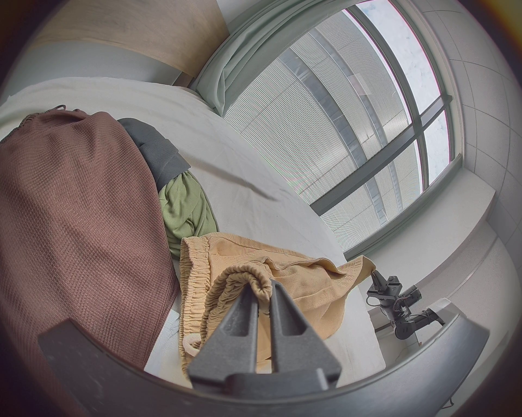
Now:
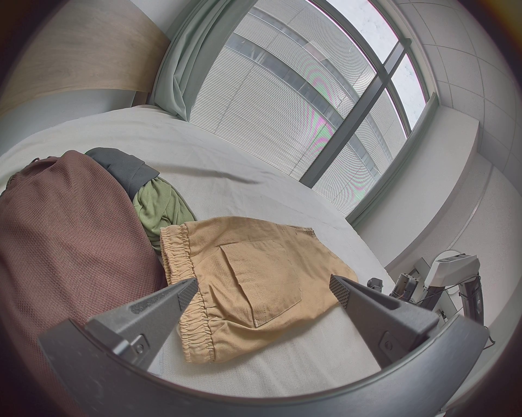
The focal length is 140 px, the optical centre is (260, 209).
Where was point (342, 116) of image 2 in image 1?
[366, 153]
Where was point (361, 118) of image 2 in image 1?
[386, 162]
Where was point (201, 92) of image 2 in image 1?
[243, 94]
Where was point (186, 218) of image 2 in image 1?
[210, 226]
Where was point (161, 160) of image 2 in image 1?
[192, 151]
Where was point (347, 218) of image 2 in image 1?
[344, 254]
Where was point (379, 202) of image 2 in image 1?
[379, 246]
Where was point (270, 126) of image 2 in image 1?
[298, 146]
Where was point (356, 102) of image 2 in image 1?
[384, 145]
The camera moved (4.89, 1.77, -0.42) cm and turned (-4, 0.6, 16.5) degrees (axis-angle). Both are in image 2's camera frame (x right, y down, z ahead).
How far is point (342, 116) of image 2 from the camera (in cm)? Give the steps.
Same point in image 1: (366, 153)
Lens distortion: too large to triangulate
Depth by eye ≈ 111.5 cm
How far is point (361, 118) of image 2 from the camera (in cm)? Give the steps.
Same point in image 1: (386, 162)
Lens distortion: too large to triangulate
Depth by eye ≈ 102.8 cm
